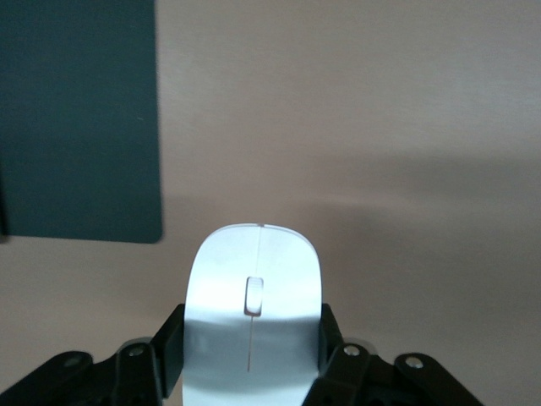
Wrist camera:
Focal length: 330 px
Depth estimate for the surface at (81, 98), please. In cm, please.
26.1 cm.

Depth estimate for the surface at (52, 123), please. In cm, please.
26.6 cm.

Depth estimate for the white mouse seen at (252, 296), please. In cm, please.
13.5 cm.

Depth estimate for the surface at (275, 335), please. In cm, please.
13.2 cm.

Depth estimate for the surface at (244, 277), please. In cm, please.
13.7 cm.

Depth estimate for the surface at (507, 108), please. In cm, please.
25.1 cm.

